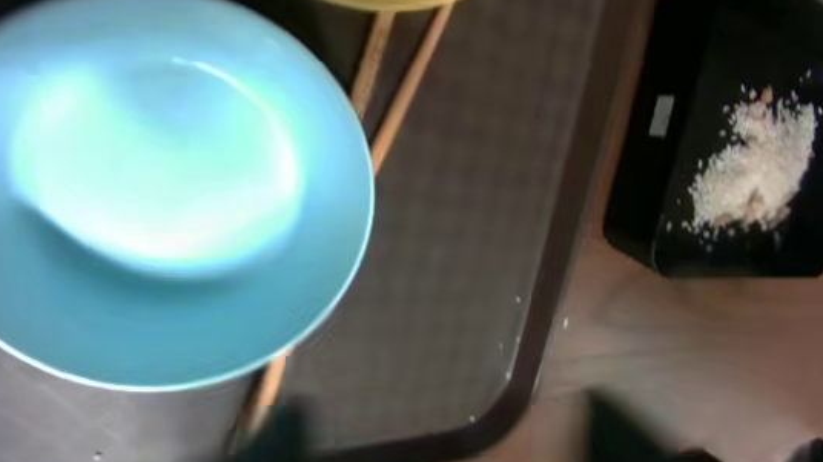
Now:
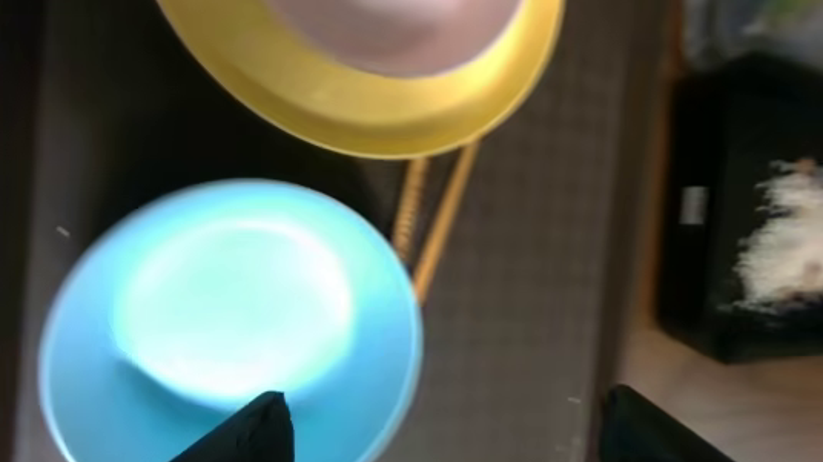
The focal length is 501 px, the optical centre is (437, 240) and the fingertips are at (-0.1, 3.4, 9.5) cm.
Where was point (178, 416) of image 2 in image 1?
[91, 274]
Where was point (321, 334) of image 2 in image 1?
[260, 204]
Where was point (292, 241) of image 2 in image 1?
[234, 93]
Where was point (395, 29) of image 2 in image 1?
out of view
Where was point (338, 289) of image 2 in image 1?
[284, 154]
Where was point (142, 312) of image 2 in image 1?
[42, 152]
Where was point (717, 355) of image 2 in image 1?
[656, 267]
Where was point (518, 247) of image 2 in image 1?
[482, 136]
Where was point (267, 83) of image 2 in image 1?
out of view
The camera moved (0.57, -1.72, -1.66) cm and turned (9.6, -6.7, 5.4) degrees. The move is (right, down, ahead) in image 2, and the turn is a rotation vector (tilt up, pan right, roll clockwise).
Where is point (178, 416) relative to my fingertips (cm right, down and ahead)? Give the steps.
In image 1: (91, 274)
Lens distortion: small
Without the rotation = (91, 274) rotated by (-9.6, 6.7, -5.4) degrees = (171, 384)
Disparity in y = 384 − 416 = -32 px
Pixels from centre = 384 − 240 = 144 px
Depth = (focal length × move down − pixels from centre × move ahead) / disparity = (501 × (-1.72) − 144 × (-1.66)) / (-32) = (-861.72 − (-239.04)) / (-32) = -622.68 / (-32) = 19.5 cm
Right of the camera ≈ -10.2 cm
Down from the camera ≈ 7.0 cm
From the fingertips = (right, down, depth) − fingertips = (-10.2, 7.0, 19.5) − (-0.1, 3.4, 9.5) = (-10.1, 3.6, 10.0) cm
Would closing now pinch that exact spot? no
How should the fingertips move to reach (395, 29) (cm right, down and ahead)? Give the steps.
In image 1: out of view, so can't triangulate
Depth ≈ 21.9 cm
Right of the camera = (x − centre x) × depth / focal length = (395 − 437) × 21.9 / 501 = -1.8 cm
Down from the camera = (y − centre y) × depth / focal length = (29 − 240) × 21.9 / 501 = -9.2 cm
From the fingertips = (right, down, depth) − fingertips = (-1.8, -9.2, 21.9) − (-0.1, 3.4, 9.5) = (-1.7, -12.6, 12.4) cm
Would closing now pinch that exact spot? no
